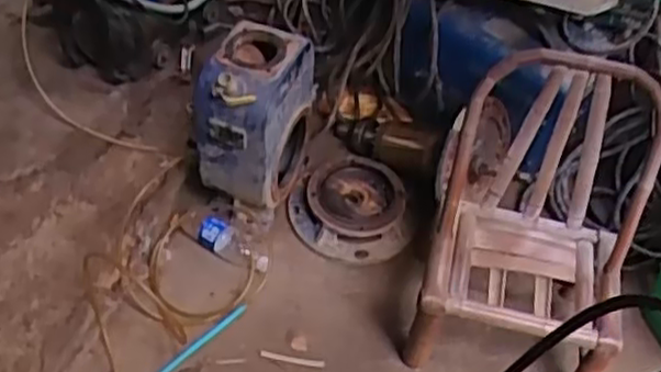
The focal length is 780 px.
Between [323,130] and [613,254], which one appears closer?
[613,254]

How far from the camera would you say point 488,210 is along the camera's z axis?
4.769 ft

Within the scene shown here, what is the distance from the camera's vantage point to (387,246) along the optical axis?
1.628 metres

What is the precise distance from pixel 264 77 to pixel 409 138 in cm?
43.8

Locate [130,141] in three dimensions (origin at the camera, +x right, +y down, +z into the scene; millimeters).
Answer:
(-450, -101, 1756)

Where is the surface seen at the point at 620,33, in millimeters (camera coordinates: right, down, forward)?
(637, -335, 1730)

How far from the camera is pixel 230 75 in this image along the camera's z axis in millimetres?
1398

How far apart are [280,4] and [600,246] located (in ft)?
3.479

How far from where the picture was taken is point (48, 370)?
4.677ft

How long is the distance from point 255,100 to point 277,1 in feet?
2.600

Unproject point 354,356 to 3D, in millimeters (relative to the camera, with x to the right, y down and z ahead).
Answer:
(46, 330, 1511)

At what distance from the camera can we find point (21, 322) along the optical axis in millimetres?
1463

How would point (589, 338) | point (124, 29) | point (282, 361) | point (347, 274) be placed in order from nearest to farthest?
point (589, 338), point (282, 361), point (347, 274), point (124, 29)

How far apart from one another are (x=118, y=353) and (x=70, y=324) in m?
0.107

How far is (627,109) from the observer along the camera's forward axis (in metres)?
1.643

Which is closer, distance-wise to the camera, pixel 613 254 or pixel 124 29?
pixel 613 254

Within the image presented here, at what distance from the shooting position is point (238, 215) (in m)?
1.626

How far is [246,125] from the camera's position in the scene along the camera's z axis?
1414 millimetres

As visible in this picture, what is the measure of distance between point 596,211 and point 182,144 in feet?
3.086

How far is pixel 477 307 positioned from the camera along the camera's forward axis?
1320 millimetres

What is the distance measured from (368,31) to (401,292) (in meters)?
0.575

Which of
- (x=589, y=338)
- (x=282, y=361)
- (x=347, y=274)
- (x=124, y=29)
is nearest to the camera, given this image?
(x=589, y=338)

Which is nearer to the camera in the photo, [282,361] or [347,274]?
[282,361]
